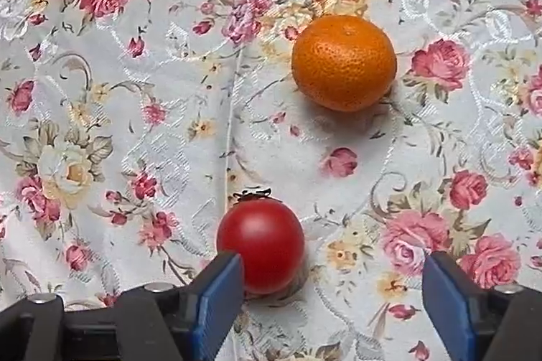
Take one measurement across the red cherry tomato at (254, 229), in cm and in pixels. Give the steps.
Physical size ≈ 3.9 cm
Opposite edges: (235, 198), (290, 286)
Size in the image = sqrt((290 - 235)^2 + (286 - 198)^2) = 104 px
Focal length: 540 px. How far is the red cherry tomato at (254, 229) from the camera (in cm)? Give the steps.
Distance = focal length * physical size / size in the image = 540 * 3.9 / 104 = 20.2 cm
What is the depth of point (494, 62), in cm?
22.6
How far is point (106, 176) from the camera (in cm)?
21.8
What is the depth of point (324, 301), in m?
0.207
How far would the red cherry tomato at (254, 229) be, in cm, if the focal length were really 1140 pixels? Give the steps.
Distance = focal length * physical size / size in the image = 1140 * 3.9 / 104 = 42.8 cm
